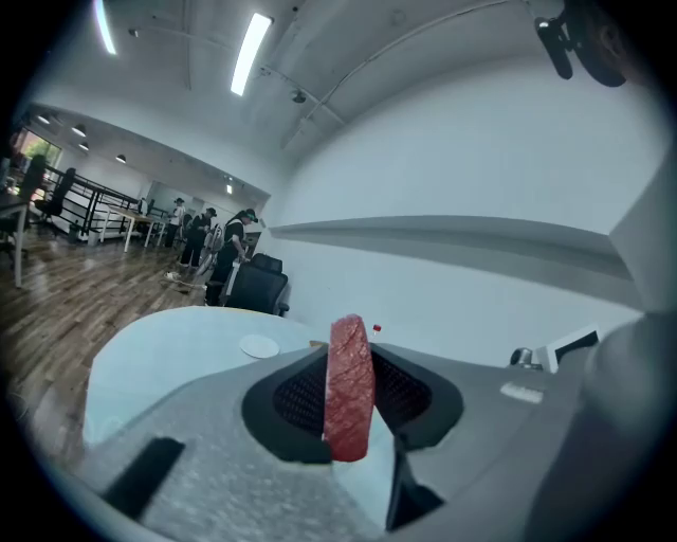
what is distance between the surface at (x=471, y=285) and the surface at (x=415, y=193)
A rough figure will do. 0.50 metres.
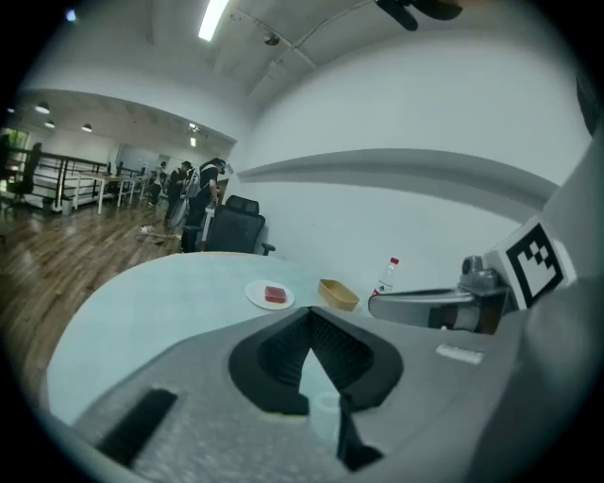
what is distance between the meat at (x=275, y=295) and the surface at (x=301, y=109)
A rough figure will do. 1.79 metres.
